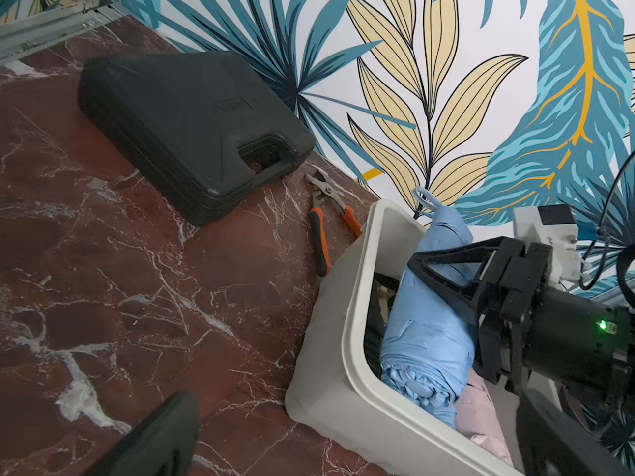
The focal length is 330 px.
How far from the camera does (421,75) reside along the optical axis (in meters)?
0.532

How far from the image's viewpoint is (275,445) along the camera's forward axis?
0.321 meters

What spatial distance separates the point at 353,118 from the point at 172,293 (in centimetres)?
42.1

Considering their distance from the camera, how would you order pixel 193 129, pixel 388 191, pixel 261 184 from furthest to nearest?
pixel 388 191 > pixel 261 184 > pixel 193 129

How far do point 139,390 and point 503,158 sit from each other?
0.650 meters

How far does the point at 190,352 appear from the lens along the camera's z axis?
322mm

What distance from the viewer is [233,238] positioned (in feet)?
1.353

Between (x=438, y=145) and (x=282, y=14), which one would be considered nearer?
(x=282, y=14)

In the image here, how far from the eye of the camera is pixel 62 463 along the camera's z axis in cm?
24.6

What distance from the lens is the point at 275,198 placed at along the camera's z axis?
491mm

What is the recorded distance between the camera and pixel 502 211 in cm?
68.1

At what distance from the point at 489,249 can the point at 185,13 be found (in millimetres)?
572

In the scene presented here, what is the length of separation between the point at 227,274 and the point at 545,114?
0.583 metres

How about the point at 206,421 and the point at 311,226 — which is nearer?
the point at 206,421

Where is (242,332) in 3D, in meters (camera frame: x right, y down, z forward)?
(-0.075, 0.090, 0.360)

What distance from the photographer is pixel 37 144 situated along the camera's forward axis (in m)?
0.342

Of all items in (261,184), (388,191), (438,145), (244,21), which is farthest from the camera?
(388,191)

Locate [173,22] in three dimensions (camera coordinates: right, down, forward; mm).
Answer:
(-233, -333, 551)

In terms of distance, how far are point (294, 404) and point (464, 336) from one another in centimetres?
16.8

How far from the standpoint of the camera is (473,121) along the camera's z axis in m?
0.568

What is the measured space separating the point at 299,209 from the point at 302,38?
26.5cm

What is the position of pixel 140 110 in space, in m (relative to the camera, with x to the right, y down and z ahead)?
(-0.176, -0.121, 0.347)

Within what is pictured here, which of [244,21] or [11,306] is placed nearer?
[11,306]
